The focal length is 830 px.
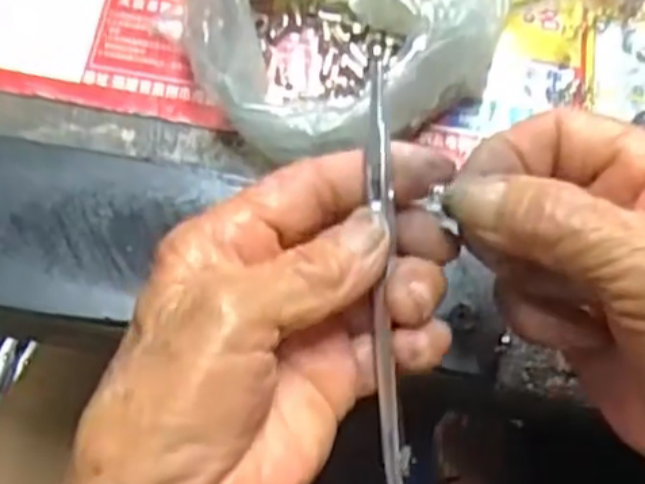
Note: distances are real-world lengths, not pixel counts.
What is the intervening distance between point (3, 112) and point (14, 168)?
3.4cm

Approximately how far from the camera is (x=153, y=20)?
0.330 metres

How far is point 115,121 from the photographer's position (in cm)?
31.5

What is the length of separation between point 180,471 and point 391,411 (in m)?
0.069

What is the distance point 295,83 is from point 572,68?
0.113 metres

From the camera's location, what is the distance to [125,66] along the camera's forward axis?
1.061 ft

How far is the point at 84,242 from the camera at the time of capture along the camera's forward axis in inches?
11.17

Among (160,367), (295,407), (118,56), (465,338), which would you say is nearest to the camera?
(160,367)

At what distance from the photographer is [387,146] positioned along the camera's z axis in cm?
23.0

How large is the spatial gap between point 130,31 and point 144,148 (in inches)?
1.94

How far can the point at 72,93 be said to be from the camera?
31.7 cm

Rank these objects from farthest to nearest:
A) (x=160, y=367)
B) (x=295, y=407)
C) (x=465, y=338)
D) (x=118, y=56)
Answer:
(x=118, y=56), (x=465, y=338), (x=295, y=407), (x=160, y=367)

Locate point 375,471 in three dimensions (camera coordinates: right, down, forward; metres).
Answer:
(0.022, 0.095, 0.337)

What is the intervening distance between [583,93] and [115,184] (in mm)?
184

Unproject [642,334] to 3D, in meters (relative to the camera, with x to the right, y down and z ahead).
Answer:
(0.077, 0.022, 0.194)

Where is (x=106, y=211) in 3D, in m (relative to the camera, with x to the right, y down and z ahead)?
(-0.073, -0.010, 0.288)

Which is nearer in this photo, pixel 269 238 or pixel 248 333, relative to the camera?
pixel 248 333

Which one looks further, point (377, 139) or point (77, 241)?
point (77, 241)

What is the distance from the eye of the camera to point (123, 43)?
32.6cm

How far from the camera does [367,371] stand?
23.7 centimetres

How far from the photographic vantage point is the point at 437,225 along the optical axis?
0.234 m

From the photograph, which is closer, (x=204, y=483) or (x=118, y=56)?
(x=204, y=483)
